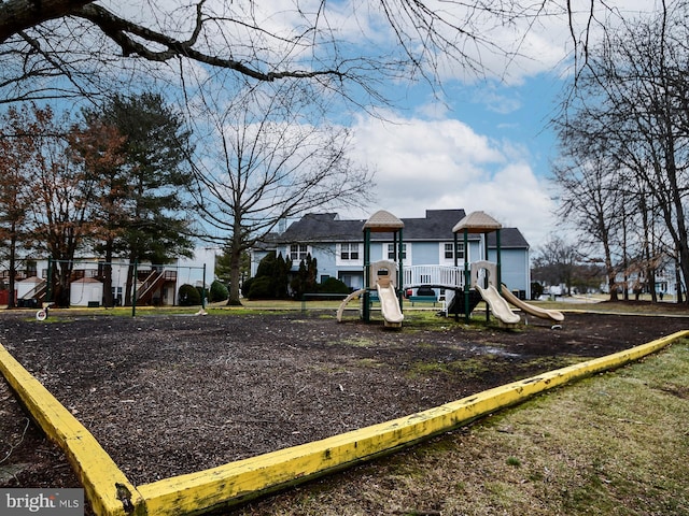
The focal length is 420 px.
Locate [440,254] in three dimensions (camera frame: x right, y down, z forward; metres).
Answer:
(6.82, -0.27, 29.47)

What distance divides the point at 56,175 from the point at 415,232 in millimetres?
21661

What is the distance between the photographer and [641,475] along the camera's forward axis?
7.04 feet

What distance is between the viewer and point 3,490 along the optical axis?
186 centimetres

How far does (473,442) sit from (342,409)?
96 centimetres

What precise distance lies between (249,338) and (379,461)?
200 inches

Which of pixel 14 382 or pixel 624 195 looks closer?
pixel 14 382

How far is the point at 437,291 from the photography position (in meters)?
28.8

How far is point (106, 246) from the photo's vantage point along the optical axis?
20.3 metres

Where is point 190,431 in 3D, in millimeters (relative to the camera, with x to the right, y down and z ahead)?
(-936, 1053, 2521)

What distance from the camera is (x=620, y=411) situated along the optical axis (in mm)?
3217

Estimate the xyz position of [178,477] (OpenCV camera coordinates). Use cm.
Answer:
(-70, 92, 174)

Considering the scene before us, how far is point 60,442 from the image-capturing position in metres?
2.23

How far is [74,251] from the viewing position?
1861 cm

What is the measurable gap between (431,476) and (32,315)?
44.2ft

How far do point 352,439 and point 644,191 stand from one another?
14513 mm

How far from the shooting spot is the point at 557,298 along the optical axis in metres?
43.8

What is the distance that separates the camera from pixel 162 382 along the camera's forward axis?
12.2 ft

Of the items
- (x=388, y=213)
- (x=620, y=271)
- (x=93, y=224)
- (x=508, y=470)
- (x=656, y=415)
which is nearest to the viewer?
(x=508, y=470)

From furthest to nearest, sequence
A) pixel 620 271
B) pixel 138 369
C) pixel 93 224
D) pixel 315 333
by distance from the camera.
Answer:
pixel 620 271
pixel 93 224
pixel 315 333
pixel 138 369

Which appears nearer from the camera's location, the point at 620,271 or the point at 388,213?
the point at 388,213

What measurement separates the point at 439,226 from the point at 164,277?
19.0 meters
